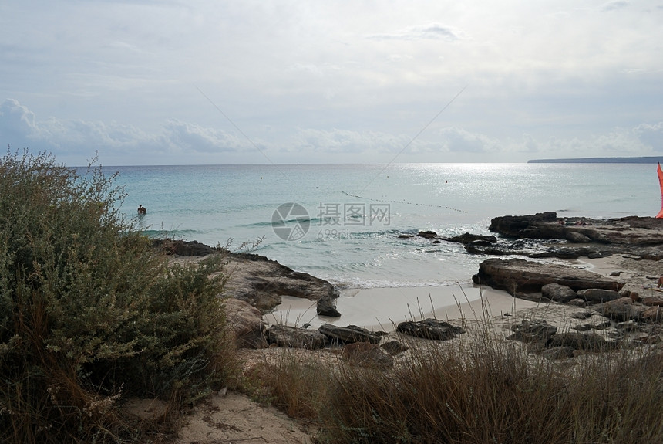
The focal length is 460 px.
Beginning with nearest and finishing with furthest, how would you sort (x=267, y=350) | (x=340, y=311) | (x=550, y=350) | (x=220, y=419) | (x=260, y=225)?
(x=220, y=419) → (x=550, y=350) → (x=267, y=350) → (x=340, y=311) → (x=260, y=225)

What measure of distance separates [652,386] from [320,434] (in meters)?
2.27

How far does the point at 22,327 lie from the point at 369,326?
7395 mm

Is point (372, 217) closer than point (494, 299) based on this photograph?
No

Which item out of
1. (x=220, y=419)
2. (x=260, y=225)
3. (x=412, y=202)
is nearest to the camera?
(x=220, y=419)

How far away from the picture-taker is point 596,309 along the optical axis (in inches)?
403

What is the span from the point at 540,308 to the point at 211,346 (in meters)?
8.75

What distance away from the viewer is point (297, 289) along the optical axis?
12531 millimetres

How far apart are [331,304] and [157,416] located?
773 cm

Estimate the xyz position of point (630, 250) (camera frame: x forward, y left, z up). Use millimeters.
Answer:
(19594, -12718, -1214)

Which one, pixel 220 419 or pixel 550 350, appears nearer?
pixel 220 419

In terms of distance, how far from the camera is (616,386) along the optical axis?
9.96ft

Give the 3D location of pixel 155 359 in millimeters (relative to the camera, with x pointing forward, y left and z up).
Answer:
(3748, 1435, -1118)

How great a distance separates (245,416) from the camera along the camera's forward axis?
3.85 metres

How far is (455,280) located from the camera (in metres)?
15.3

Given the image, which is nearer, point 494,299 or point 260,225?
point 494,299

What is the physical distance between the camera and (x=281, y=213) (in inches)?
1566

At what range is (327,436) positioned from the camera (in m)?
3.36

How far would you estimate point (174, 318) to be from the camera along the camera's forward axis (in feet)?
12.5

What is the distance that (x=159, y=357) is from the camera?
3.80 m

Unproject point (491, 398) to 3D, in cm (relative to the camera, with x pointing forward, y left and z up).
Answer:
(293, -102, -112)

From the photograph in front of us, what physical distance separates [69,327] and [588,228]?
26.3 meters

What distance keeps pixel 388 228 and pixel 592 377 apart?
2696 cm
